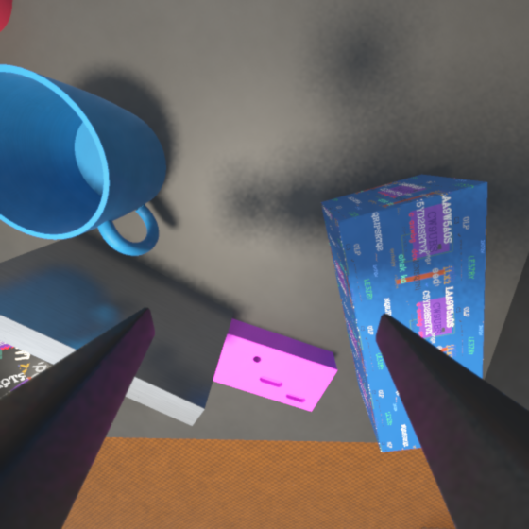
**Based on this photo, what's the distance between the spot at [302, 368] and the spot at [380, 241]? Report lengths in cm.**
17.1 centimetres.

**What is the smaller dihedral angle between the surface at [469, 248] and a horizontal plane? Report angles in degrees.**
0 degrees.

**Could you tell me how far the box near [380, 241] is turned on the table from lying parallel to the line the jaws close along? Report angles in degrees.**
73 degrees.

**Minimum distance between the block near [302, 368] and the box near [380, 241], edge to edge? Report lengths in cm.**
2.1 centimetres.

